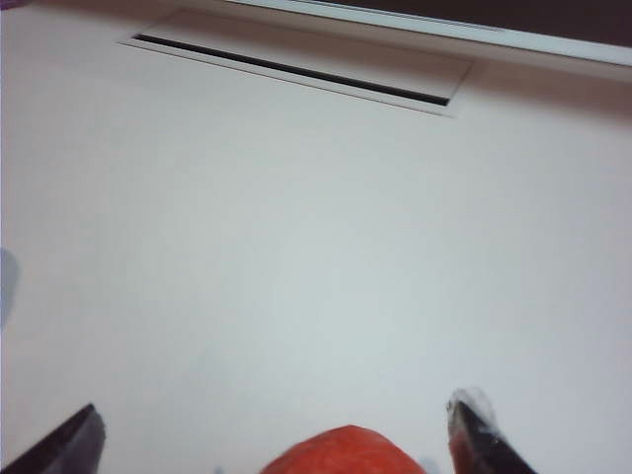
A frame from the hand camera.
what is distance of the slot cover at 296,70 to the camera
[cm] 48.0 centimetres
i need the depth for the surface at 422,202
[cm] 32.0 centimetres
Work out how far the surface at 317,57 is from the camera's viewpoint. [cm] 50.2 centimetres
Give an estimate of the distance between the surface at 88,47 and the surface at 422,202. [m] 0.469 metres
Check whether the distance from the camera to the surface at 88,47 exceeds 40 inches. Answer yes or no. no
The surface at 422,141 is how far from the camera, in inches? 14.8 inches
